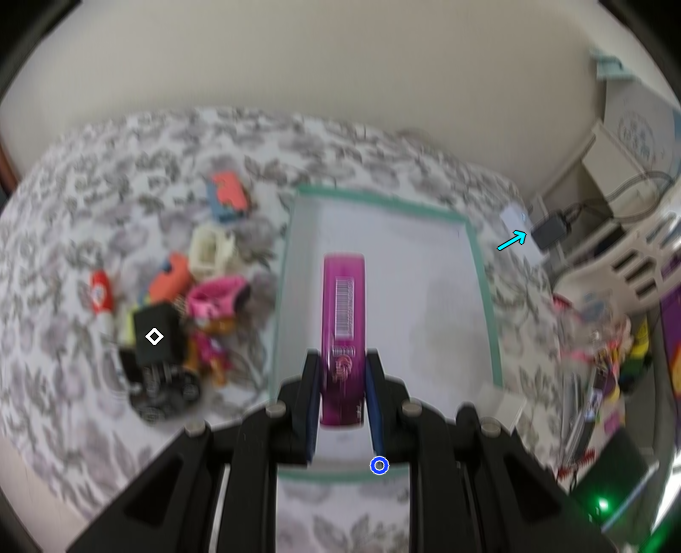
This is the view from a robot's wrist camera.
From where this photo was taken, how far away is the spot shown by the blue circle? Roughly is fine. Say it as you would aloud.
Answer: Two hundred two millimetres.
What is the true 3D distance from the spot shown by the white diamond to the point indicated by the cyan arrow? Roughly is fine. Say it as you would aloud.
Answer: Five hundred nine millimetres.
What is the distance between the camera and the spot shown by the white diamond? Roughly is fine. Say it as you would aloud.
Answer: One hundred seventy-one millimetres.
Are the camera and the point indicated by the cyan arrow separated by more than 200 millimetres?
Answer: Yes.
